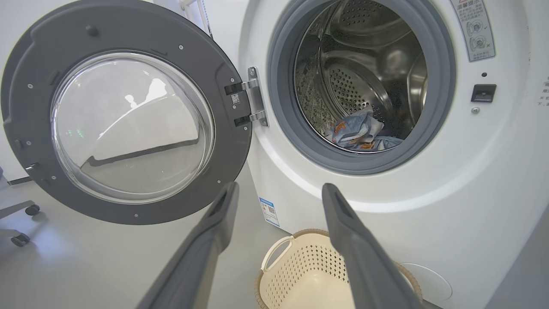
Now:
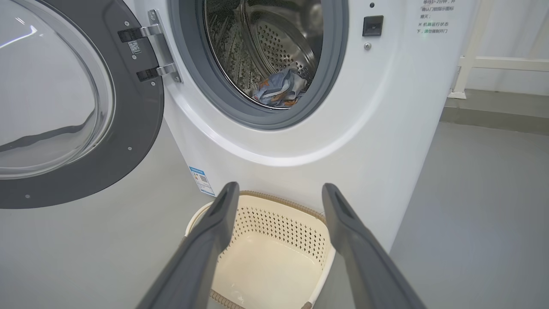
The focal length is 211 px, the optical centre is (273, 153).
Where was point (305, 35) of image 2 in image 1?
[380, 78]
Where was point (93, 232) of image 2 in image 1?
[172, 251]
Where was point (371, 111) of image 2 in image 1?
[477, 172]
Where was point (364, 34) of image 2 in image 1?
[473, 99]
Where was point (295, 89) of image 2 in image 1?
[372, 132]
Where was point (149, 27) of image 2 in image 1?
[249, 82]
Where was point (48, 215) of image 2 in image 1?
[132, 229]
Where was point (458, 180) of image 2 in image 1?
out of view
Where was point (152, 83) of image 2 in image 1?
[245, 128]
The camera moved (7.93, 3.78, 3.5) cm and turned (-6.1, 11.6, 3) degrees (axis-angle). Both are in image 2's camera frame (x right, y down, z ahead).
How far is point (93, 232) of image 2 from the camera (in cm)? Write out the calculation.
In image 1: (172, 251)
Lens distortion: too large to triangulate
Estimated depth ≈ 60.8 cm
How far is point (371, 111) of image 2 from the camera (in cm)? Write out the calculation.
In image 1: (477, 172)
Lens distortion: too large to triangulate
Estimated depth ≈ 28.9 cm
